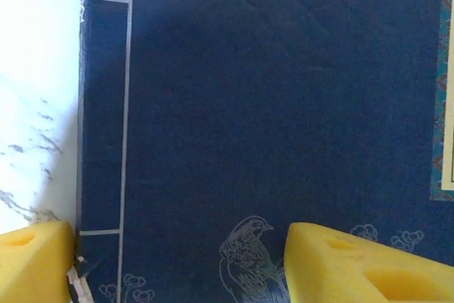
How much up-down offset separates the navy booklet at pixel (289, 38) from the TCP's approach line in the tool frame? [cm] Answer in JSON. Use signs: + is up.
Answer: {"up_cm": 4.5}
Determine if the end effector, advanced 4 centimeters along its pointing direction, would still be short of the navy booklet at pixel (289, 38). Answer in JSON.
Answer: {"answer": false}
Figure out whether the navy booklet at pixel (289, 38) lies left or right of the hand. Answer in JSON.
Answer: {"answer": "right"}
